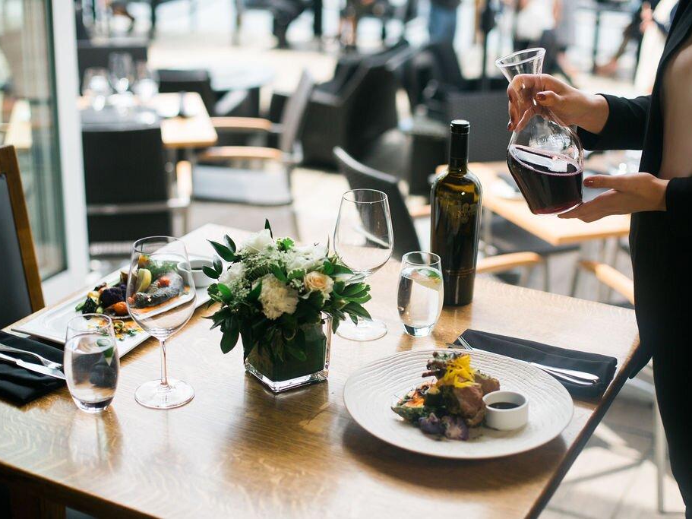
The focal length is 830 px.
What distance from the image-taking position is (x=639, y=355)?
4.84 ft

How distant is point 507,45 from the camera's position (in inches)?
367

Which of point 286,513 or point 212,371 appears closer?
point 286,513

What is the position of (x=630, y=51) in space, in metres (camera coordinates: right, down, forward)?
(3.15, -2.31, 9.14)

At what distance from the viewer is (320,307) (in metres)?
1.23

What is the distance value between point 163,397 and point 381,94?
171 inches

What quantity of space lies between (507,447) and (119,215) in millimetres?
2523

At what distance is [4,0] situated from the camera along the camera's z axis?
2.95 meters

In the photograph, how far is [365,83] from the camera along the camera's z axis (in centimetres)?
521

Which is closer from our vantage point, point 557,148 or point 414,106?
point 557,148

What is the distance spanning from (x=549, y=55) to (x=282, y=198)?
307 cm

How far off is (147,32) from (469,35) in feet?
13.9

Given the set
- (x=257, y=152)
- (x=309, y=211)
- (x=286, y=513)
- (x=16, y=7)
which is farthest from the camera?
(x=309, y=211)

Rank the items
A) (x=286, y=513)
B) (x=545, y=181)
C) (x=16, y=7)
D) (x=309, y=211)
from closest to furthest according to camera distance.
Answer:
(x=286, y=513)
(x=545, y=181)
(x=16, y=7)
(x=309, y=211)

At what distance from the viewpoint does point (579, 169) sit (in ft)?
4.39

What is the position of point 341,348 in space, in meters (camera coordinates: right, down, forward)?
(-0.01, 0.16, 1.45)

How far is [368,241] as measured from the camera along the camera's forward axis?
1434 millimetres

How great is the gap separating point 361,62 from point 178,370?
4.70m

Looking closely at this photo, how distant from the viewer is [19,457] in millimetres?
1121

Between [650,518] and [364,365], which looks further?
[650,518]

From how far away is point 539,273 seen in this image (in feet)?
13.7

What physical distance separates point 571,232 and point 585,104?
1016 mm

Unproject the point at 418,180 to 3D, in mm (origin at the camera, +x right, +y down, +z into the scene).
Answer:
(423, -463, 4853)
